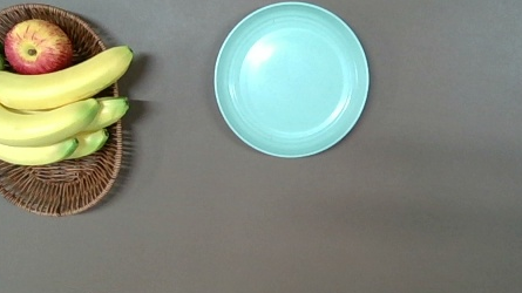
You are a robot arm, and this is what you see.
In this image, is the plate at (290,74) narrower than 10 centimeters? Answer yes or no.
No
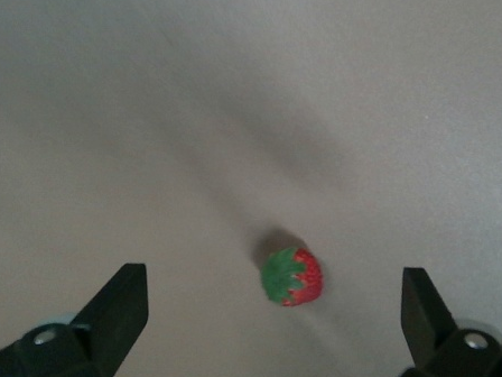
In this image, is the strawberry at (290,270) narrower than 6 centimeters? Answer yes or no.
Yes
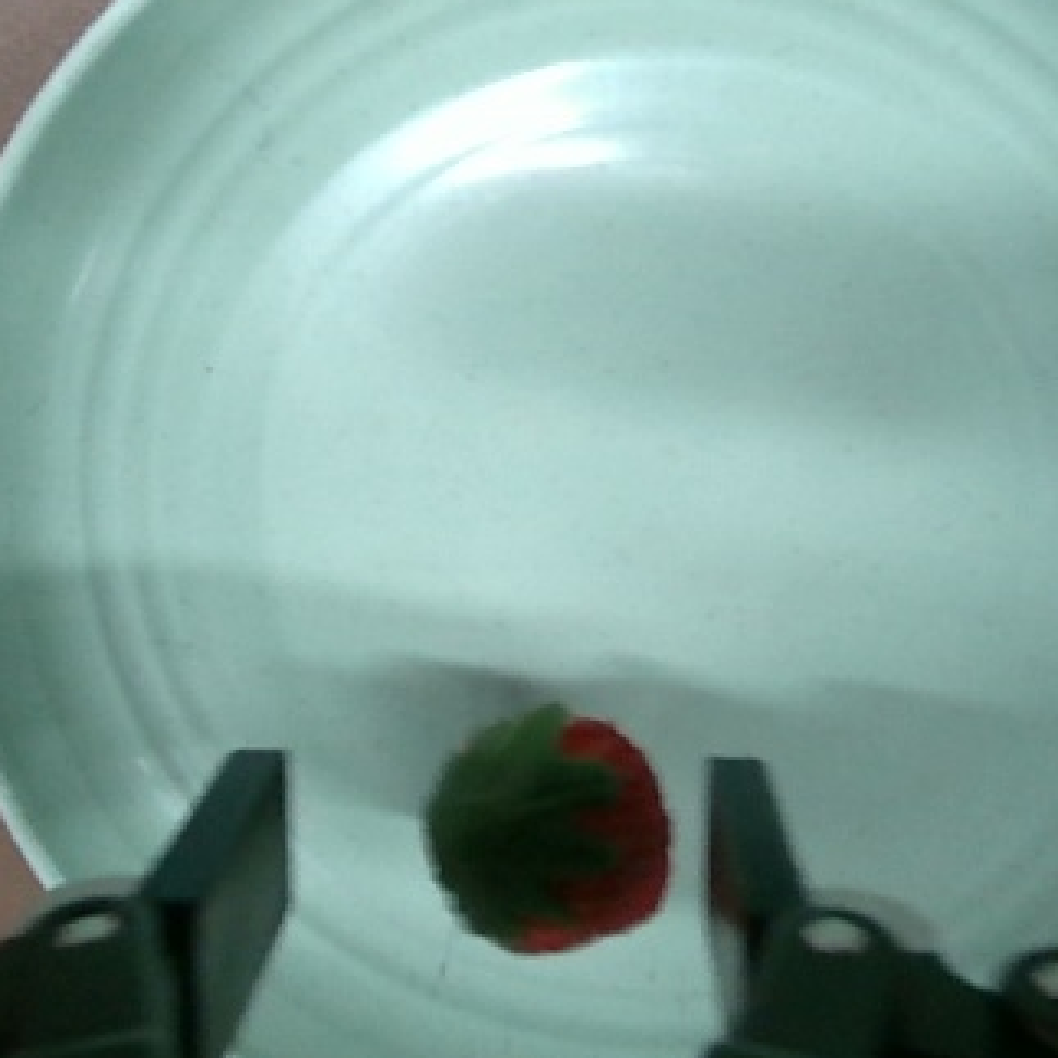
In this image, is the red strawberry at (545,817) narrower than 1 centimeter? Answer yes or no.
No
